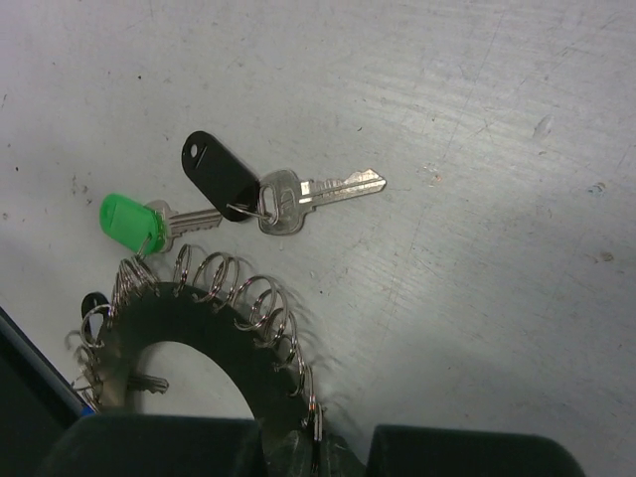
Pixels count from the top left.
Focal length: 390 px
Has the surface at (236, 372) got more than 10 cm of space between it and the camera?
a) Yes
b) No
a)

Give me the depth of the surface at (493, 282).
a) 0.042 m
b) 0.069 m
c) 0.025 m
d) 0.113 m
d)

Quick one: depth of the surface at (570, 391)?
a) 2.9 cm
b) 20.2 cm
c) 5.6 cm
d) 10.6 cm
d)

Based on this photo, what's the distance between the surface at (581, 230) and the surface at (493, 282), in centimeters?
2.6 cm.

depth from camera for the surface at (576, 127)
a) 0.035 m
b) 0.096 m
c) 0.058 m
b)

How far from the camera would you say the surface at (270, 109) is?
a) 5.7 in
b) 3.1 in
a)

